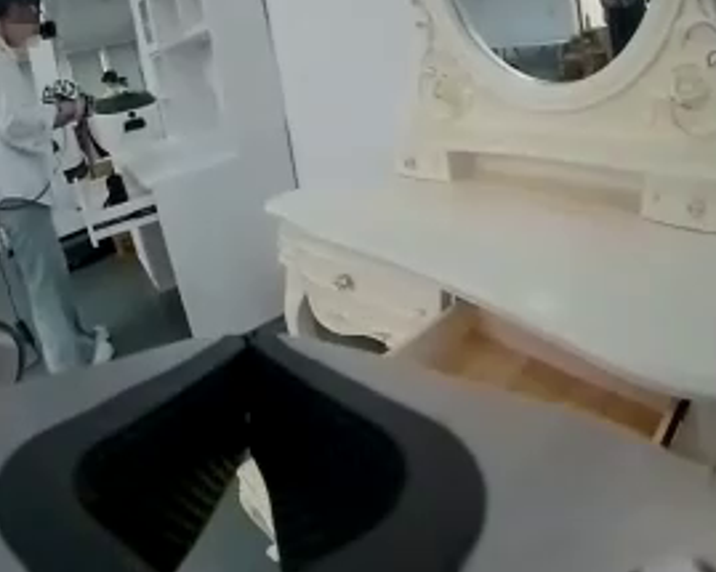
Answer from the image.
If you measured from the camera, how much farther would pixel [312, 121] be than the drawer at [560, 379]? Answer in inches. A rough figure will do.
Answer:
29
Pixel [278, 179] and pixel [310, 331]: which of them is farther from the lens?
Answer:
pixel [278, 179]
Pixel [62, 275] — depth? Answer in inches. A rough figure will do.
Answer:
52
